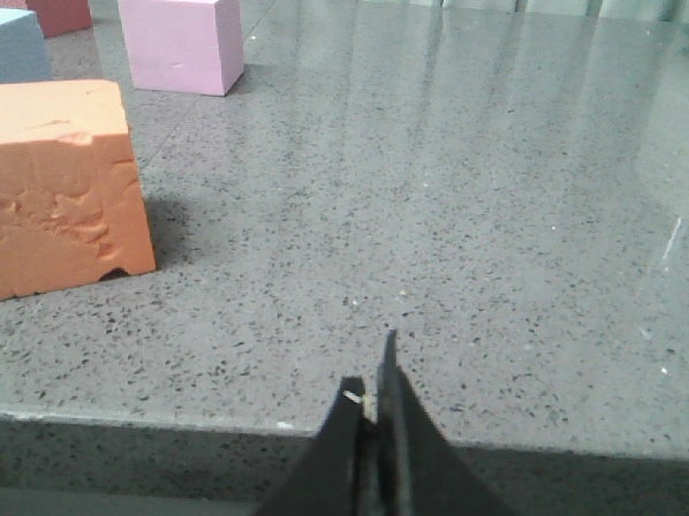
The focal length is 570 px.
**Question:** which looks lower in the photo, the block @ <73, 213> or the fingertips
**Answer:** In the photo, the fingertips appear lower than the block @ <73, 213>.

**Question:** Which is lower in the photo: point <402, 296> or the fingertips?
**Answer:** The fingertips are lower in the photo.

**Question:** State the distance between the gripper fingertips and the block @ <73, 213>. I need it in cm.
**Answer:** The block @ <73, 213> is located 14.5 cm from the end effector's fingertips.

